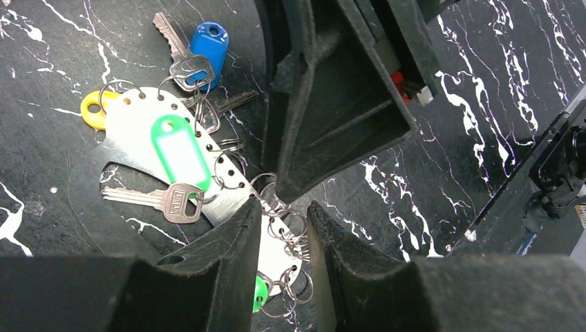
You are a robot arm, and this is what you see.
The side-to-side move that centers the gripper on the plain silver key @ 167,200 is six centimetres left.
Aligning the TCP with the green tag @ 263,294 requires a shift to the left.
The lateral correction needed for the green-tagged key @ 175,144 is to the left.
Measured along the approach axis, the fingertips are short of the plain silver key @ 167,200 by one centimetre.
